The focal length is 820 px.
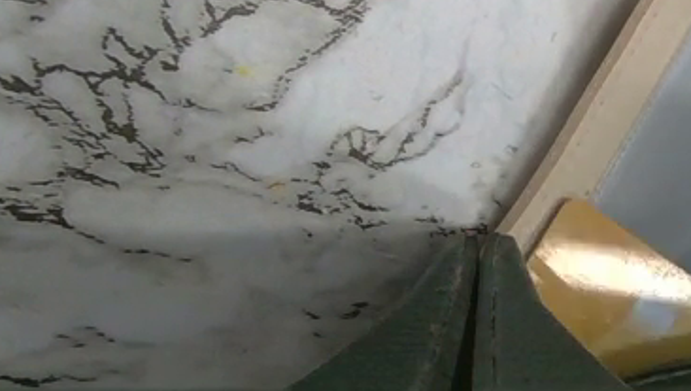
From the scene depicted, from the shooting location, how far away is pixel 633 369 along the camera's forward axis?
143 mm

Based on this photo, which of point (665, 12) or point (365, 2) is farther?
point (665, 12)

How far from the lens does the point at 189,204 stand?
0.396ft

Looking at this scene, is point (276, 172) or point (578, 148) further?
point (578, 148)

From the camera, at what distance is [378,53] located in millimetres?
129

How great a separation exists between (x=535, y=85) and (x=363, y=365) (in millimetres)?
80

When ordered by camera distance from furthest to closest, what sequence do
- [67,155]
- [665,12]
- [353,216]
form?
[665,12]
[353,216]
[67,155]

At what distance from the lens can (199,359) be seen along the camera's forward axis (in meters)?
0.130

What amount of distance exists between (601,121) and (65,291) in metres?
0.099

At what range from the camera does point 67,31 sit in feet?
0.346

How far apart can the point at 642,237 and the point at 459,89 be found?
0.062 m

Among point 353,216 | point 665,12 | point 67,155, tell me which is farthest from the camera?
point 665,12

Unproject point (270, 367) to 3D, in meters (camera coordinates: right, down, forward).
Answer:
(-0.011, 0.027, 0.137)

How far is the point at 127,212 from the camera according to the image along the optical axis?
11.7 cm

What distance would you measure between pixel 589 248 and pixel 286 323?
5.6 cm

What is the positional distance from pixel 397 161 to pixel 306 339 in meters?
0.033

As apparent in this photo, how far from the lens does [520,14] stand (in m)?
0.142

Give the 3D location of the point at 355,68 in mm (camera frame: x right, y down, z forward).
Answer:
(2, -20, 128)

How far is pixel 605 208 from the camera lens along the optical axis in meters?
0.164

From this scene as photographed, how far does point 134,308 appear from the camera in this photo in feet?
0.399

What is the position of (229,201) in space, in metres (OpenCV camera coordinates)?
(-0.016, 0.001, 0.124)

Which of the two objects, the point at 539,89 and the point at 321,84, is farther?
the point at 539,89
